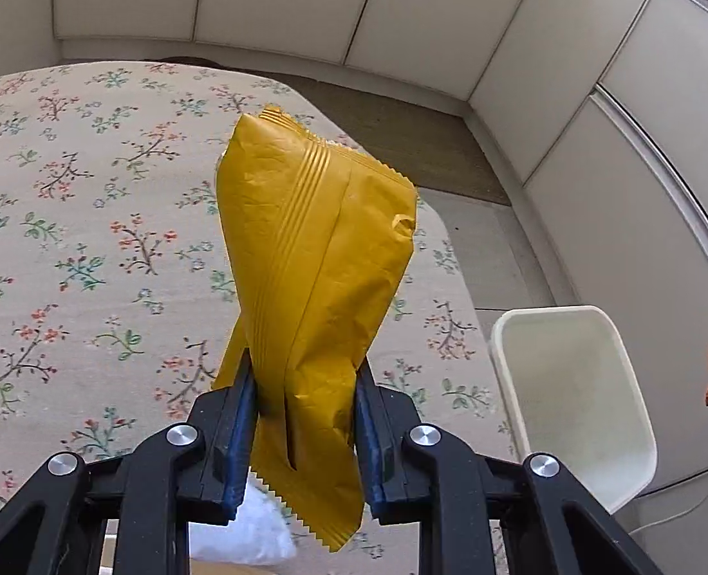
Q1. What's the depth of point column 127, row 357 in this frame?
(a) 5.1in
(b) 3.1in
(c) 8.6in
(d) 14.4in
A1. c

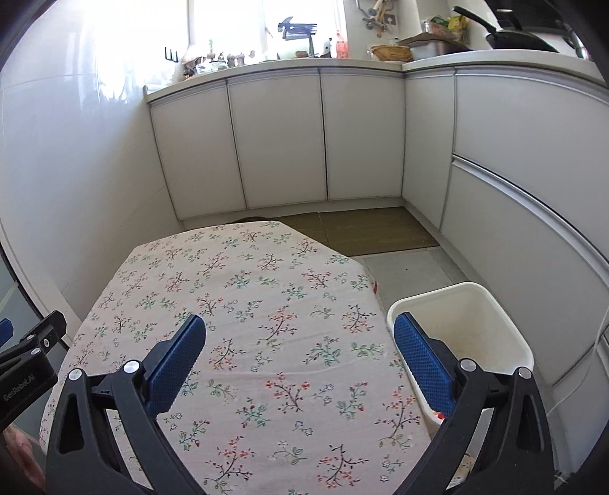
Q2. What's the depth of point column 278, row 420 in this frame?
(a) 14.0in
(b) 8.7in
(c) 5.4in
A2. b

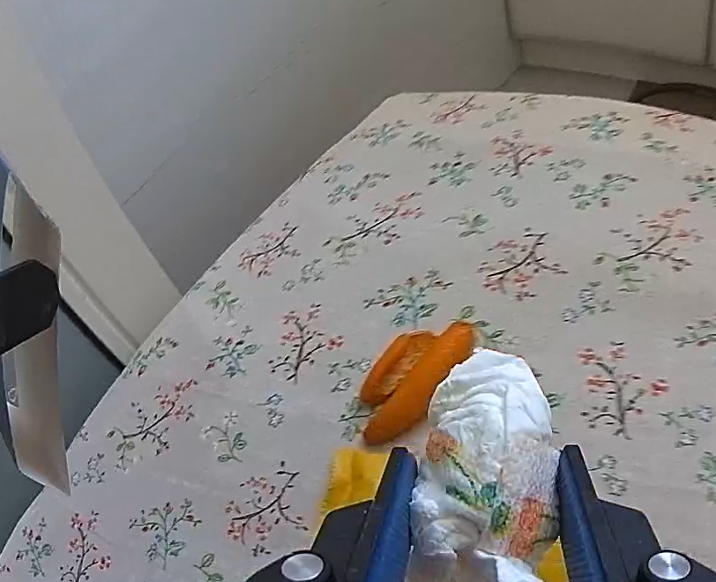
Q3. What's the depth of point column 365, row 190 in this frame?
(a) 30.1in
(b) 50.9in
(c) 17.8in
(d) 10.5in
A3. c

